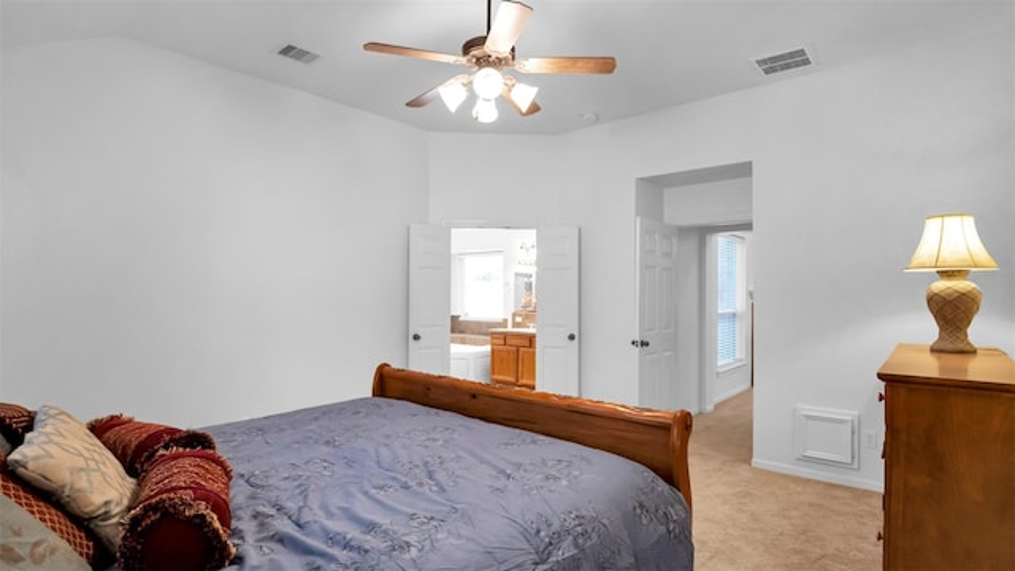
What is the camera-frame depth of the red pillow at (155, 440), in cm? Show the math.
Edge pixels: (89, 422), (216, 449)
True size across the line of sight ≈ 38.3 cm
Apparent size = √((216 - 89)² + (449 - 422)²) = 130 px
Focal length ≈ 530 px
Depth = focal length · true size / apparent size = 530 · 38.3 / 130 = 156.1 cm
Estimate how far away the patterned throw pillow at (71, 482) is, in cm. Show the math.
Edge pixels: (7, 455), (120, 548)
True size across the line of sight ≈ 32.3 cm
Apparent size = √((120 - 7)² + (548 - 455)²) = 146 px
Depth = focal length · true size / apparent size = 530 · 32.3 / 146 = 117.3 cm
